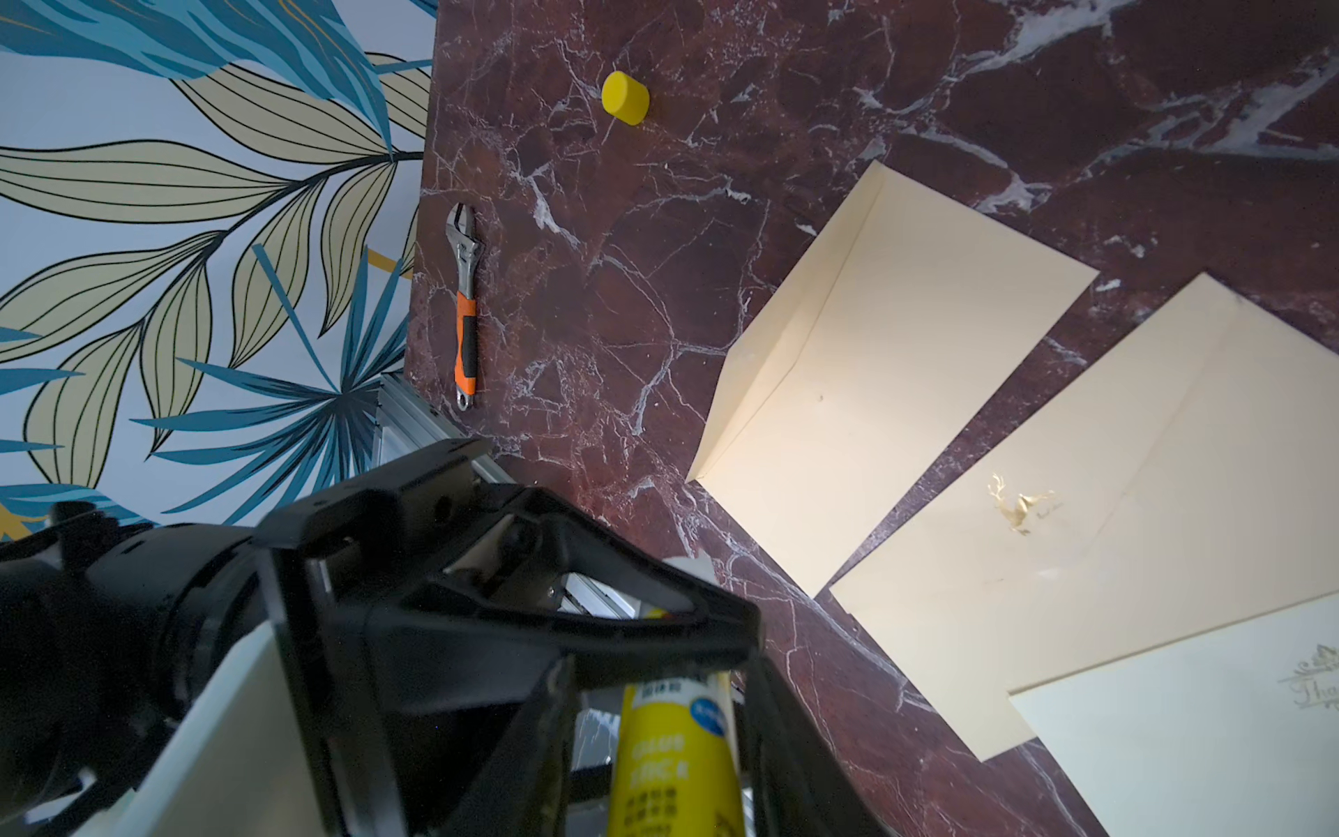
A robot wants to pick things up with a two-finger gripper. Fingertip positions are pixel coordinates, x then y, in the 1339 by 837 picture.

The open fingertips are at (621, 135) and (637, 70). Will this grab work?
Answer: Yes

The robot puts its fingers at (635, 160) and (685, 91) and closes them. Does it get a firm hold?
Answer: No

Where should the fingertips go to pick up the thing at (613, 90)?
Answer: [[619, 137], [645, 67]]

